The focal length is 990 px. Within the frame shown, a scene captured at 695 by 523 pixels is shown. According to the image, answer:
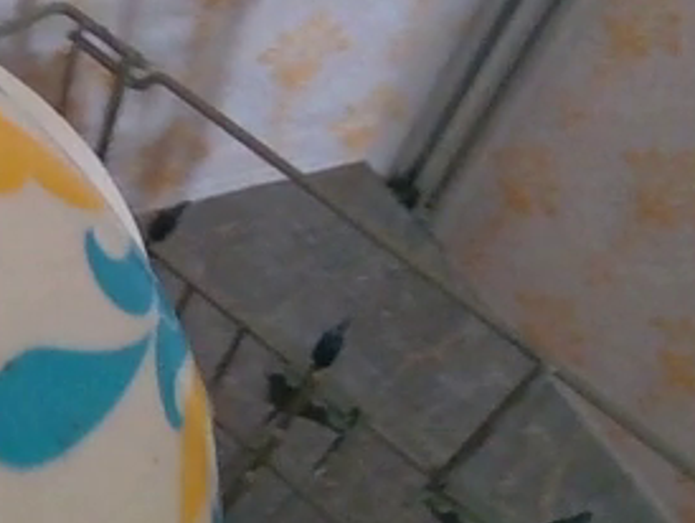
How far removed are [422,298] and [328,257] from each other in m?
0.06

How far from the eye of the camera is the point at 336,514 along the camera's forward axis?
1.527 ft

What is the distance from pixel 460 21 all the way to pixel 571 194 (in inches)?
4.79

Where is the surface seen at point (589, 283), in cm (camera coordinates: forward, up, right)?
(62.4, -1.3, 14.1)

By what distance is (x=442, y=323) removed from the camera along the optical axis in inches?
22.70

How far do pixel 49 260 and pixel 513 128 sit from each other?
591 mm

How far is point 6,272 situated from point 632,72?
547 millimetres

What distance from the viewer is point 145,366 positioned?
0.07 meters

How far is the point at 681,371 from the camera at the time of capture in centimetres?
59.3

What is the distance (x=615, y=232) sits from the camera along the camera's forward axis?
23.72 inches

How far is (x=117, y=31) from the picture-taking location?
437 mm

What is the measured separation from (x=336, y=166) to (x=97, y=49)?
0.837 ft

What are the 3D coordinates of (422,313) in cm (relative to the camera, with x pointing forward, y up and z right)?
(57.7, -2.9, 4.0)

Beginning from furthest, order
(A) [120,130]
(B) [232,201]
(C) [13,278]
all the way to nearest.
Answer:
1. (B) [232,201]
2. (A) [120,130]
3. (C) [13,278]

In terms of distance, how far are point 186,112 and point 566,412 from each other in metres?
0.26

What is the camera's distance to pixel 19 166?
2.66 inches

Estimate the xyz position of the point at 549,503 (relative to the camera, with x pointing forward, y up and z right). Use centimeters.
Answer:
(51.9, -12.1, 9.8)

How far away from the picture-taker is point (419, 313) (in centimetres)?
57.6

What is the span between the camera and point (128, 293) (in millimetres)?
72

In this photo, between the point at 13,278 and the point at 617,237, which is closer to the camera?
the point at 13,278

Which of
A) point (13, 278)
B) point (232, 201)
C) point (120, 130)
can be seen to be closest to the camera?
point (13, 278)

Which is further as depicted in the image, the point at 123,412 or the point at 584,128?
the point at 584,128
